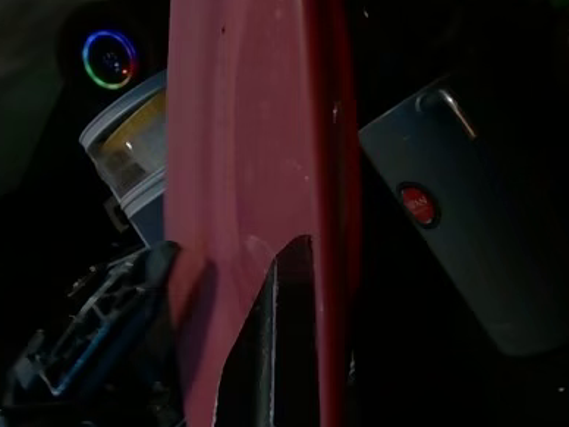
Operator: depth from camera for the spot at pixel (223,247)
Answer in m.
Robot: Roughly 0.198 metres from the viewpoint.
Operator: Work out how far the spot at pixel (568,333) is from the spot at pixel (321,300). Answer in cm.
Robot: About 46.0 centimetres apart.
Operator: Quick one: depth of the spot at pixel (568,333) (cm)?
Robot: 47.2 centimetres or so.
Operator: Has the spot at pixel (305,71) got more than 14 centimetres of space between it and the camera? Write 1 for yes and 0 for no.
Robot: 0
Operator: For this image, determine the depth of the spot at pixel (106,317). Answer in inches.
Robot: Around 9.2 inches.
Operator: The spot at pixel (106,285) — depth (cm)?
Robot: Looks like 23.9 centimetres.
